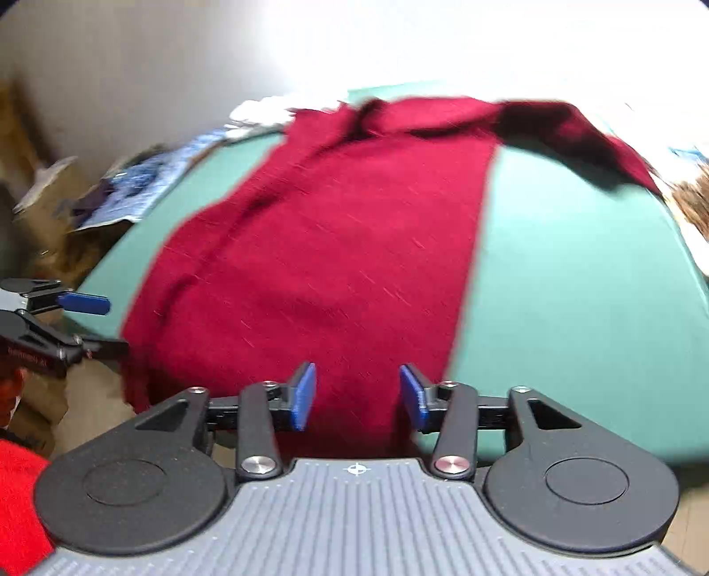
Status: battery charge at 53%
Okay, the point at (336,248) versus the spot at pixel (531,453): which one's closer to the camera?

the spot at pixel (531,453)

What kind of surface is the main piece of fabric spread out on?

A green tabletop

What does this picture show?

A gripper with blue-tipped fingers is held over a dark red piece of fabric spread on a green table, with another blue-tipped gripper at the left.

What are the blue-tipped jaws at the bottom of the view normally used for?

Gripping and picking up objects

Which one is more in the foreground, the spot at pixel (298,198) or the spot at pixel (290,322)?

the spot at pixel (290,322)

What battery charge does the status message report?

The battery charge is 53%.

